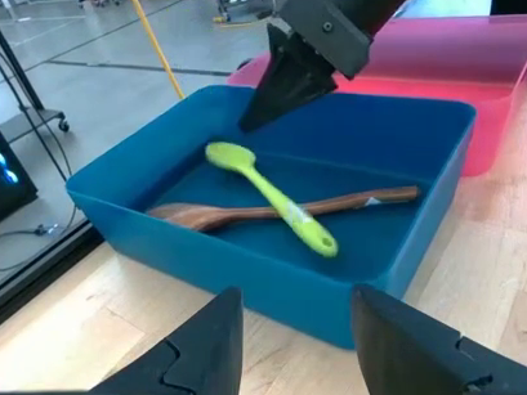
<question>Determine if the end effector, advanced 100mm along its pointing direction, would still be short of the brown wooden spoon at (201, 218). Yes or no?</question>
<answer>Yes.</answer>
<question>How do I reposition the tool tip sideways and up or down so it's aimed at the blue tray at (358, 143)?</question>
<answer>Right 77mm and up 1mm.</answer>
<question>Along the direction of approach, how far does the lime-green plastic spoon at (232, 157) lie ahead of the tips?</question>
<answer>290mm.</answer>
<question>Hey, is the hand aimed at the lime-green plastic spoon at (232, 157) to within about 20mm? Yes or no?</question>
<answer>No.</answer>
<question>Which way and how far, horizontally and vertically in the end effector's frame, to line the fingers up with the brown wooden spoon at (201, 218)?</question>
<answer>Left 52mm and down 50mm.</answer>
